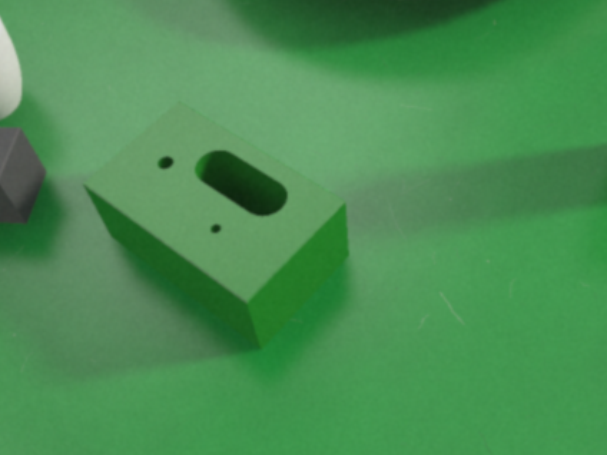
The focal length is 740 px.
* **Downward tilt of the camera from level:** 54 deg
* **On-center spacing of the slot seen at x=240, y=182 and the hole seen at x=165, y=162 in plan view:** 3 cm
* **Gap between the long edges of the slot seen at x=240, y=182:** 2 cm
